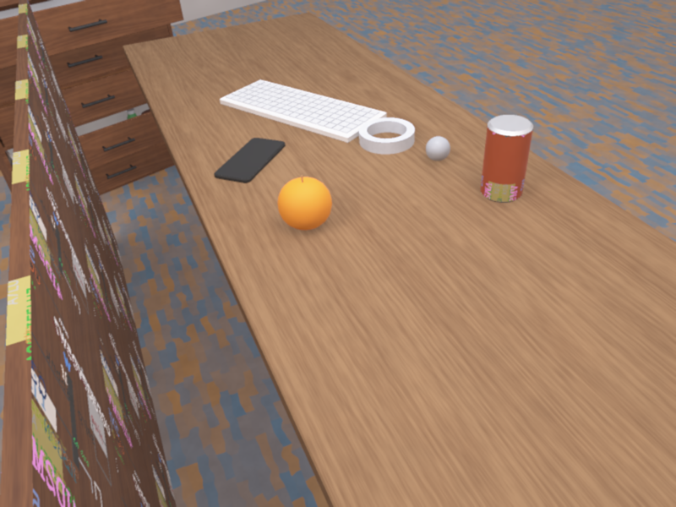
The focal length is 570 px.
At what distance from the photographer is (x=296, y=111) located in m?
1.19

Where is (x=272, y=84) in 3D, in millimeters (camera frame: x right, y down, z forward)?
(-150, -385, 1306)

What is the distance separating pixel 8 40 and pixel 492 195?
61.69 inches

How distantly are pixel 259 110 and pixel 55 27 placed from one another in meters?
0.99

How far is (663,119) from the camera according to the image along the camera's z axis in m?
2.53

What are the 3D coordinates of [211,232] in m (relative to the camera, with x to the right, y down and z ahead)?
(-0.195, -0.032, 0.882)

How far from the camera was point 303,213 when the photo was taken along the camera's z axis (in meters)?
0.83

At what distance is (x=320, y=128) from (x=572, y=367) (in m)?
0.68

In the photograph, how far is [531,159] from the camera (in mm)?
1005

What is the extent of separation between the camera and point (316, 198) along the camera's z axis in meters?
0.83

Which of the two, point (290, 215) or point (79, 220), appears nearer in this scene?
point (290, 215)

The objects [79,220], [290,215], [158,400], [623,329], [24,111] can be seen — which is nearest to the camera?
[623,329]

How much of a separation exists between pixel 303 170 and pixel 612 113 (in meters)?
2.11

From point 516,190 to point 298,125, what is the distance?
1.550 feet

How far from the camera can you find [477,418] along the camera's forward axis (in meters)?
0.59

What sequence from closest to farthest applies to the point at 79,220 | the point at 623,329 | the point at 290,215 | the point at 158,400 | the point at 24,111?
1. the point at 623,329
2. the point at 290,215
3. the point at 24,111
4. the point at 79,220
5. the point at 158,400

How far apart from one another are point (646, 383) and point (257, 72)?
1136 millimetres

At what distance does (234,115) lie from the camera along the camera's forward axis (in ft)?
4.02

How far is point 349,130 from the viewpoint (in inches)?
43.21

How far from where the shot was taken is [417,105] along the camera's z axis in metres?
1.21

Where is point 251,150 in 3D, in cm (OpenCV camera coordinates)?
(-16.3, -19.3, 107.3)

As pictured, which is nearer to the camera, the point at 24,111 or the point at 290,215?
the point at 290,215

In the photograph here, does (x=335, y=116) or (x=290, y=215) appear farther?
(x=335, y=116)
